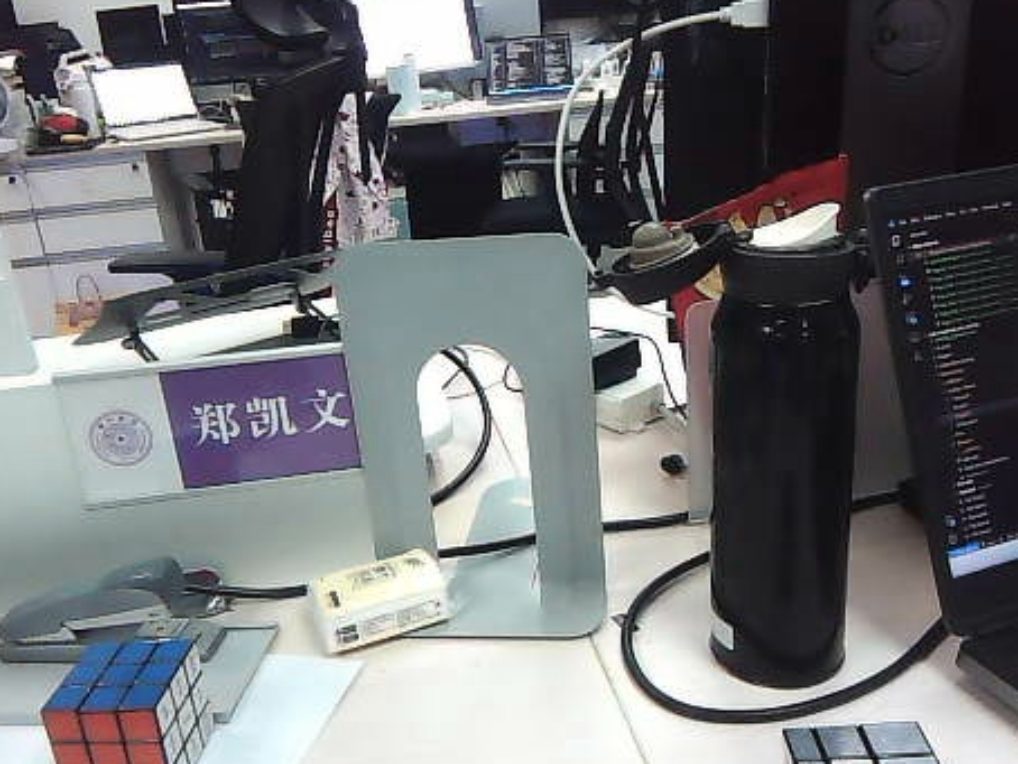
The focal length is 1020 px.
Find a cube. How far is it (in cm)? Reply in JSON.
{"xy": [126, 720], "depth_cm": 49.0}
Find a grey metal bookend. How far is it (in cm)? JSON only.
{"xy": [510, 294], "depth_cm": 59.5}
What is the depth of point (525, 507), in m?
0.776
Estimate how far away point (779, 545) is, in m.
0.528
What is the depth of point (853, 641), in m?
0.591
